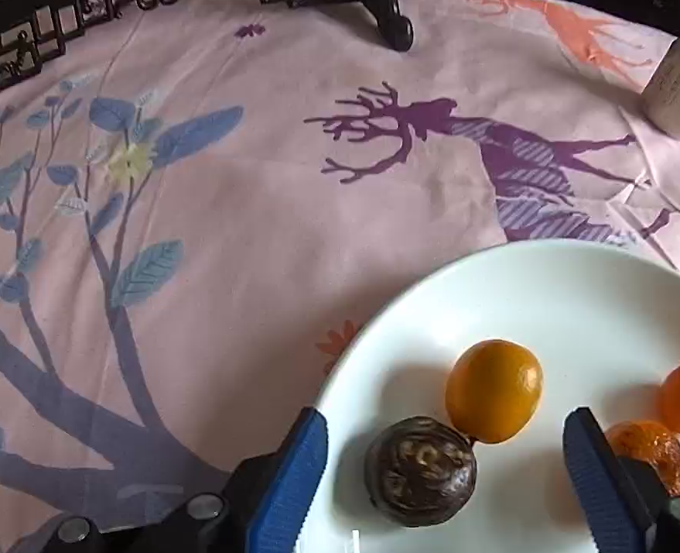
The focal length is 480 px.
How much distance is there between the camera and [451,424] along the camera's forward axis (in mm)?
173

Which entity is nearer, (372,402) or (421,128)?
(372,402)

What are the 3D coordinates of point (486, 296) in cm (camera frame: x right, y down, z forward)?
(6.2, 0.8, 19.4)

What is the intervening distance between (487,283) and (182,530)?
157 mm

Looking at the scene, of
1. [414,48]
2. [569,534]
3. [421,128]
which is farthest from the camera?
[414,48]

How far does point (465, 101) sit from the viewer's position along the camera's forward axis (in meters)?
0.314

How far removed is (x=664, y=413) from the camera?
0.575ft

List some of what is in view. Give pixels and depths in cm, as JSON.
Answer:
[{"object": "yellow-orange citrus", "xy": [493, 390], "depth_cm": 15.9}, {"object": "dark passion fruit", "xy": [420, 471], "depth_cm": 15.0}]

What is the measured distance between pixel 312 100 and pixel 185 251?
0.136m

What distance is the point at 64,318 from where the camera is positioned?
20.7cm

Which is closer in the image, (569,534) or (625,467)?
(625,467)

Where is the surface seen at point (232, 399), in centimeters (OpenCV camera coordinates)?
(-4.6, 4.9, 18.9)

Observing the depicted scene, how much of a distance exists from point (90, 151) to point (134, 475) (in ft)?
0.648

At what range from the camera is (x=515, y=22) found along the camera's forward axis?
409 millimetres

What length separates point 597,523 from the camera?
8.0 centimetres

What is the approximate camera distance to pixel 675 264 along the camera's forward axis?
23.9 centimetres

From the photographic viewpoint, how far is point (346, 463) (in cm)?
16.0

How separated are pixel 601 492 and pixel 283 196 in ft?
0.666
